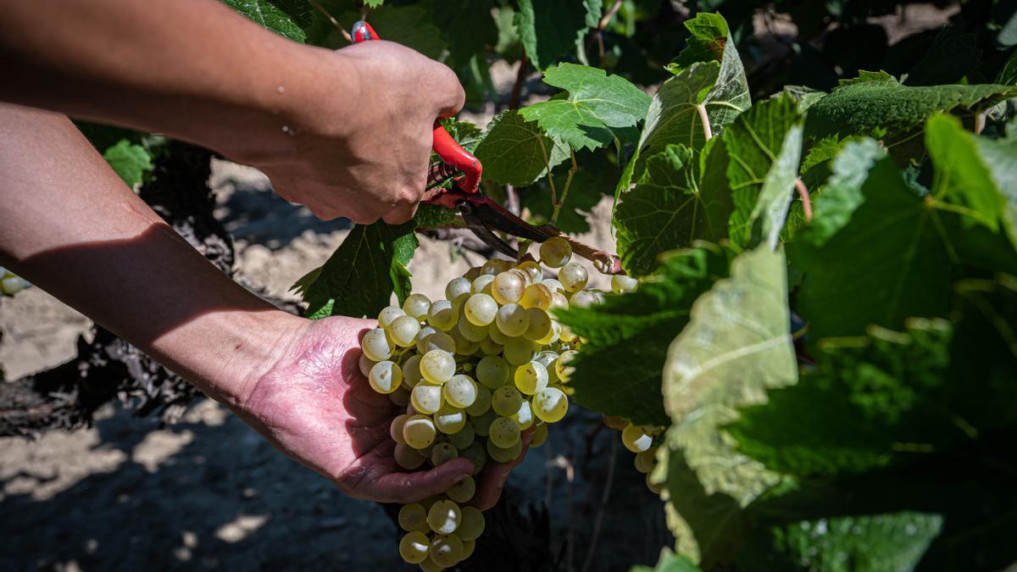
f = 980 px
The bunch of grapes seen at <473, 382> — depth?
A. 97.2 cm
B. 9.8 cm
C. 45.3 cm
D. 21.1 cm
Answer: C. 45.3 cm
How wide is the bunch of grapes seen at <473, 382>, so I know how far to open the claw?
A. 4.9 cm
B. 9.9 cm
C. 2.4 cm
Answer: B. 9.9 cm
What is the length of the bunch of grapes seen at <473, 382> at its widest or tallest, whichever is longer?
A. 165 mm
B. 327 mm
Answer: A. 165 mm
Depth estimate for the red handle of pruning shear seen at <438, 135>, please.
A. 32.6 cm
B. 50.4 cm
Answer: B. 50.4 cm
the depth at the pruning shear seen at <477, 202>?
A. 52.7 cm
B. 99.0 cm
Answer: A. 52.7 cm
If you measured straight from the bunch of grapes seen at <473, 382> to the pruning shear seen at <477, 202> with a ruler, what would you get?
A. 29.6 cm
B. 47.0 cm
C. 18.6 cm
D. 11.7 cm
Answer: D. 11.7 cm
